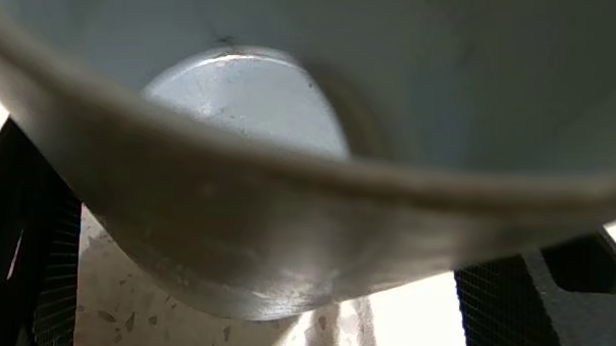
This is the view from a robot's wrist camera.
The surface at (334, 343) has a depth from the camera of 6.6 in.
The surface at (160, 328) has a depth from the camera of 6.4 in.
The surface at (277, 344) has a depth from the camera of 6.5 in.
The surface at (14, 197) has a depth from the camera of 3.5 in.
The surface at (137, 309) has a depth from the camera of 6.4 in.
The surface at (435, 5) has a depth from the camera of 4.6 in.
